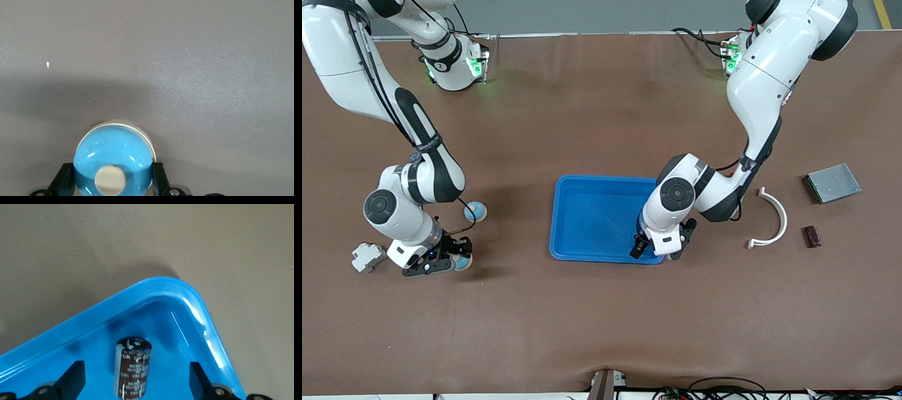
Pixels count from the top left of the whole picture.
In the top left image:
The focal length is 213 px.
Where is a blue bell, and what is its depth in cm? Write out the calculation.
Position in the image: (111, 174)
Edge pixels: (74, 156), (151, 172)
Span in pixels = √((151 - 74)² + (172 - 156)²) = 79 px
Real span ≈ 5.2 cm
Depth = focal length · real span / span in pixels = 213 · 5.2 / 79 = 14.0 cm
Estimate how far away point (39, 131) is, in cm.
17.5
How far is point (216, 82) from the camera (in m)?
0.167
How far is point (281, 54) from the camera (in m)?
0.165
